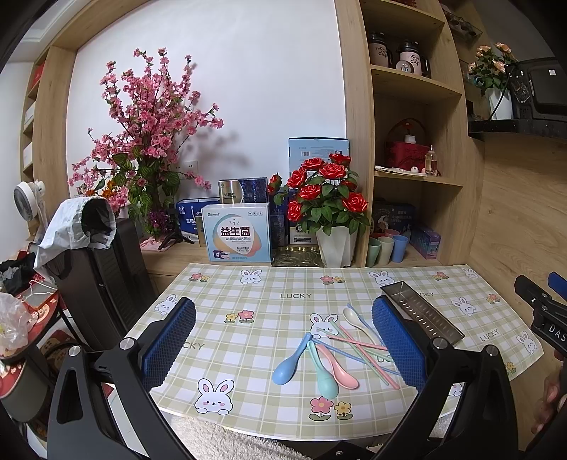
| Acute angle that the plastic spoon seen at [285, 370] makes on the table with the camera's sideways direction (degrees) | 57 |
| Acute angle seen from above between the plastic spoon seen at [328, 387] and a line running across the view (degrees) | 75 |
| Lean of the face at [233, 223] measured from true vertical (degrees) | 0 |
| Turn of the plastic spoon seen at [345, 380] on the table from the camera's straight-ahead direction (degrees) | 27 |
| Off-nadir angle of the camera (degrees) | 71 |
